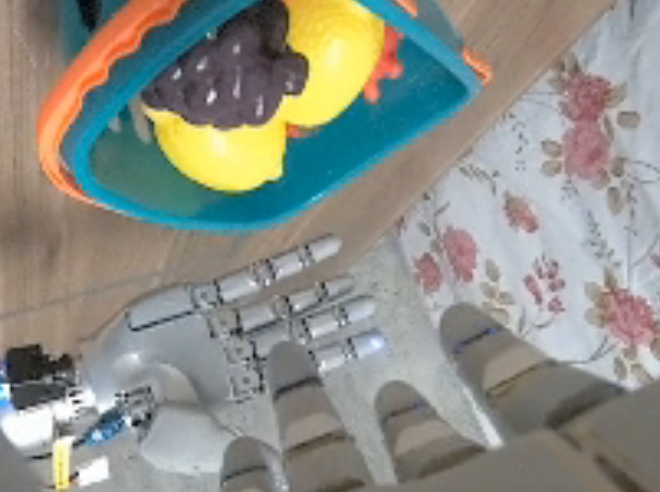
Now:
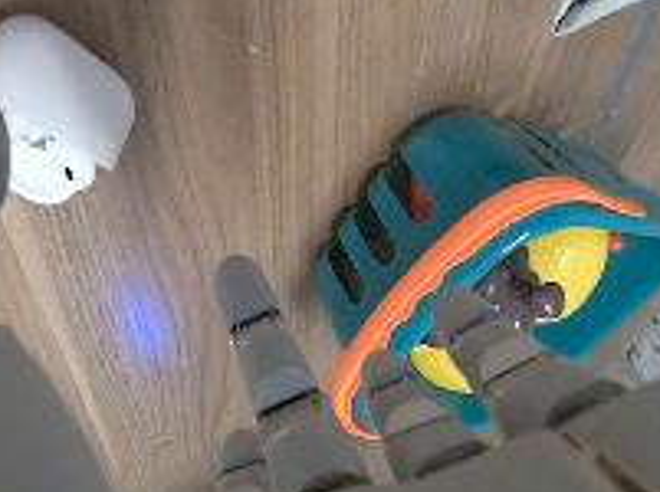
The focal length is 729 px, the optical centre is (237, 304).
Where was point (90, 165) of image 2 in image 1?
out of view
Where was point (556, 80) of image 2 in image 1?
out of view
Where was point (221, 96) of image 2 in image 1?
out of view
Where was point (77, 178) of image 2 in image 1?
out of view
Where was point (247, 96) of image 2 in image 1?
out of view
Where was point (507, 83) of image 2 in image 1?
out of view
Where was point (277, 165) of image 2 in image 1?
out of view
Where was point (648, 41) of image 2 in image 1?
out of view
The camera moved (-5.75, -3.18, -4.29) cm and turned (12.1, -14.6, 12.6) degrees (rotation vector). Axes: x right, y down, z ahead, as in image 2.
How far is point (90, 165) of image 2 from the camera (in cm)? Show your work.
In image 1: out of view, so can't triangulate
Estimated depth ≈ 25.7 cm
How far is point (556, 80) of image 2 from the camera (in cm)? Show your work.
In image 1: out of view, so can't triangulate
Estimated depth ≈ 40.9 cm
